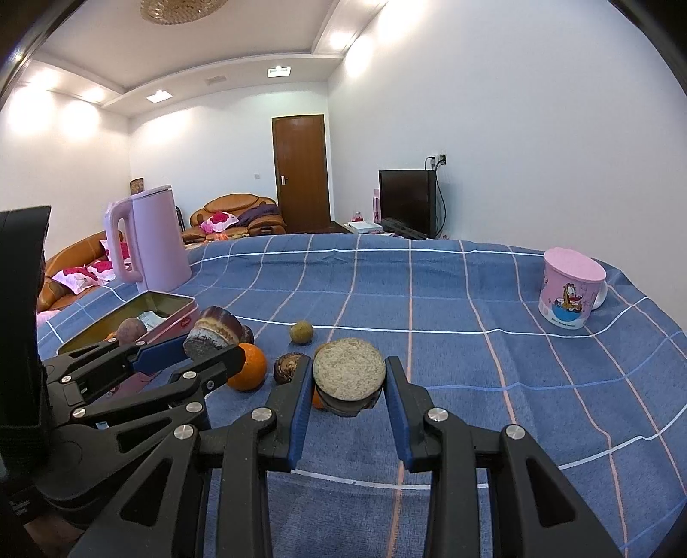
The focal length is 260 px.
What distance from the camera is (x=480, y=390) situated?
0.647ft

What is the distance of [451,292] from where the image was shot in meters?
0.373

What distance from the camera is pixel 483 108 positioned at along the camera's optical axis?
0.995m

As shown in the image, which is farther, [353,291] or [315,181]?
[315,181]

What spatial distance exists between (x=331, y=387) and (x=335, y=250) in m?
0.359

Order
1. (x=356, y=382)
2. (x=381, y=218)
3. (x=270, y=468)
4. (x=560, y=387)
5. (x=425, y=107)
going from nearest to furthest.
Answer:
1. (x=270, y=468)
2. (x=356, y=382)
3. (x=560, y=387)
4. (x=425, y=107)
5. (x=381, y=218)

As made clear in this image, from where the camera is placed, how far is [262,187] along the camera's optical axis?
3916mm

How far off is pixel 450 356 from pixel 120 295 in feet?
2.083

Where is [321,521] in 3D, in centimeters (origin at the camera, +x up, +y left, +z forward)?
(-13.4, 1.5, 11.3)

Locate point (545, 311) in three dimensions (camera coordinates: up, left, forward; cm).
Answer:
(-2.2, -27.8, 29.2)

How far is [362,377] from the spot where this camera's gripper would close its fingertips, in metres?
0.021

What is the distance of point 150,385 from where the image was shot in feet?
0.712

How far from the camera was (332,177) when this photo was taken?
411.5 centimetres

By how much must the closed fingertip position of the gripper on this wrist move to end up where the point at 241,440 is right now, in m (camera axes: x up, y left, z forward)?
(-0.005, 0.031, -0.066)

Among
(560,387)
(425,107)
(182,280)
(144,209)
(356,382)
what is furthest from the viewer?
(425,107)

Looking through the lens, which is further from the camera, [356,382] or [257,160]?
[257,160]

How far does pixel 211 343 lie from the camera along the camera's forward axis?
0.462 feet

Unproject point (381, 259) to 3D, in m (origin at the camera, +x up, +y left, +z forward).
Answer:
(0.057, -0.056, 0.421)

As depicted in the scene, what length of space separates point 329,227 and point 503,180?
3555 mm

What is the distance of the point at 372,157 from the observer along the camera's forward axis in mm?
2491

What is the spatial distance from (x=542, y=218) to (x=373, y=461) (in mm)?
1202

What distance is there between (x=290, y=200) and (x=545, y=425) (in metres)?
4.467

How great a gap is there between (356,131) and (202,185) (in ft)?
8.556

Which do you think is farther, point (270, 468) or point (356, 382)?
point (356, 382)

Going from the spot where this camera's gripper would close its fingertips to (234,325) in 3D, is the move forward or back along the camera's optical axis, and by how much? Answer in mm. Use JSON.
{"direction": "forward", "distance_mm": 30}

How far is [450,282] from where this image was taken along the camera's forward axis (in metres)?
0.383

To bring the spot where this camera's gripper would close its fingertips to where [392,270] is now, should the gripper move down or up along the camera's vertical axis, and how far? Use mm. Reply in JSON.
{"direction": "up", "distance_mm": 76}
